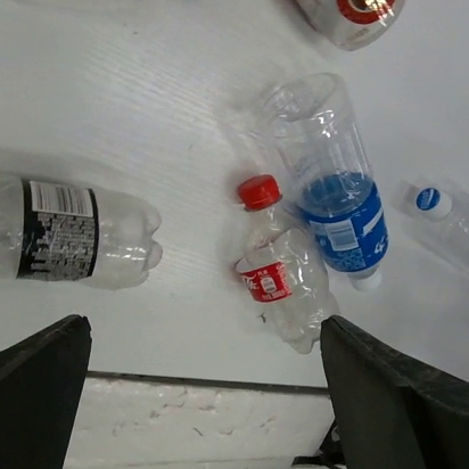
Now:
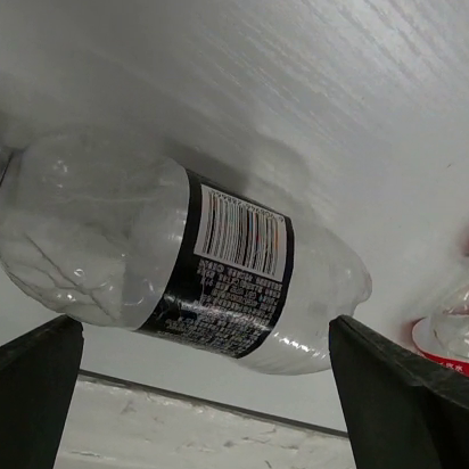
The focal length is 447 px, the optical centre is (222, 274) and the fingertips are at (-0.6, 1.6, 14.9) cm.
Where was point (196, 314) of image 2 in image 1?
[48, 245]
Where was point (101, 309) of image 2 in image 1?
out of view
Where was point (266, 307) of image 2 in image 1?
[88, 232]
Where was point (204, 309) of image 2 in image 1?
[50, 240]
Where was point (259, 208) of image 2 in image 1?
[69, 186]
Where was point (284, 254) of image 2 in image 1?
[90, 203]
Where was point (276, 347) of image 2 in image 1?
[106, 261]
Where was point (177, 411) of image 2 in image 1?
[97, 389]
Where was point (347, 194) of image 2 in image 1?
[137, 177]
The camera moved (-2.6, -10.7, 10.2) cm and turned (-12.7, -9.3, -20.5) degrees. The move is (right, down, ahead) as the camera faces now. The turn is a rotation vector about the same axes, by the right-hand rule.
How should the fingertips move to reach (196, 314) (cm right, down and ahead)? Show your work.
Same point in image 1: (48, 245)
Lens distortion: small
Corrected for the turn = (48, 245) rotated by (12.7, 9.3, 20.5) degrees = (158, 100)
Parallax in y = 100 - 314 = -214 px
Pixels from centre = 100 - 274 = -174 px
Depth = (focal length · move down - pixels from centre · move ahead) / parallax = (447 · (-10.7) - (-174) · 10.2) / (-214) = (-4782.9 - (-1774.8)) / (-214) = -3008.1 / (-214) = 14.1 cm
Right of the camera = (x - centre x) · depth / focal length = (196 - 222) · 14.1 / 447 = -0.8 cm
Down from the camera = (y - centre y) · depth / focal length = (314 - 274) · 14.1 / 447 = 1.3 cm
Offset = (right, down, depth) - fingertips = (-0.8, 1.3, 14.1) - (-0.6, 1.6, 14.9) = (-0.2, -0.3, -0.8) cm
Would closing now pinch that exact spot? yes
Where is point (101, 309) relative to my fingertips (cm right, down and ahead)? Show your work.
Same point in image 1: out of view, so can't triangulate
Depth ≈ 13.1 cm
Right of the camera = (x - centre x) · depth / focal length = (101 - 222) · 13.1 / 447 = -3.5 cm
Down from the camera = (y - centre y) · depth / focal length = (309 - 274) · 13.1 / 447 = 1.0 cm
Offset = (right, down, depth) - fingertips = (-3.5, 1.0, 13.1) - (-0.6, 1.6, 14.9) = (-2.9, -0.6, -1.8) cm
Would closing now pinch that exact spot? no
